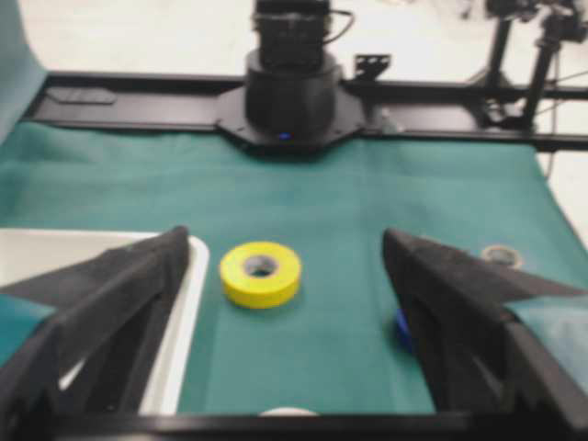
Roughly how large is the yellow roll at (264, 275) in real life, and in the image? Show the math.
True span ≈ 7.5 cm
Edges: (220, 275), (300, 275)
Span in pixels = 300 − 220 = 80 px
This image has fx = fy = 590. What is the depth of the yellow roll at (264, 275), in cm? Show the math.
Depth = focal length × true span ÷ span in pixels = 590 × 7.5 ÷ 80 = 55.3 cm
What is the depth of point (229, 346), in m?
0.501
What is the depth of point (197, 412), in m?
0.446
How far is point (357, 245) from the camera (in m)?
0.619
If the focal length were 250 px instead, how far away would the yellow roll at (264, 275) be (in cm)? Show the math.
Depth = focal length × true span ÷ span in pixels = 250 × 7.5 ÷ 80 = 23.4 cm
